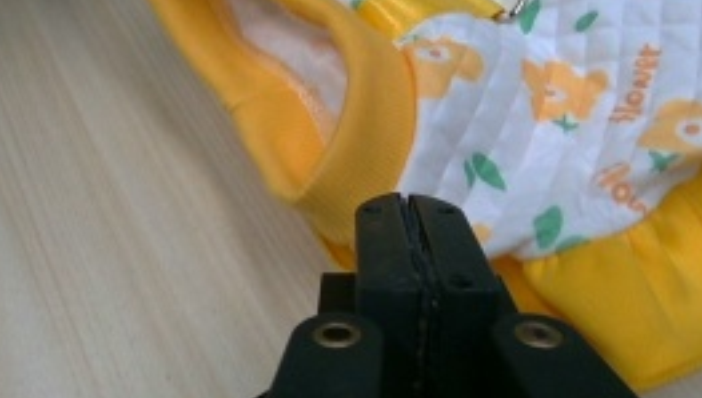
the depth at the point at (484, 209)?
5.9 in.
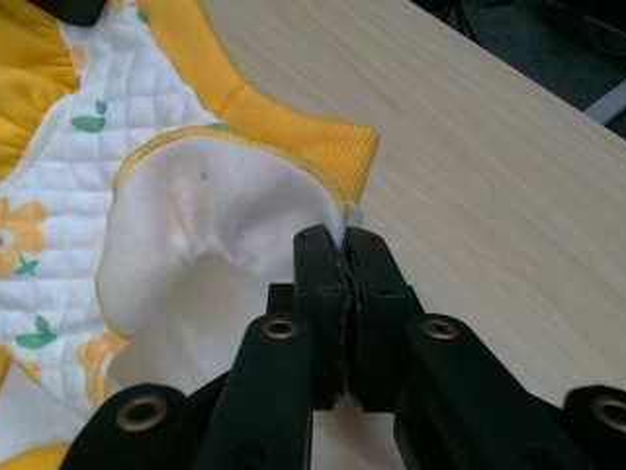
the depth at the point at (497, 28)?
58.4 in.
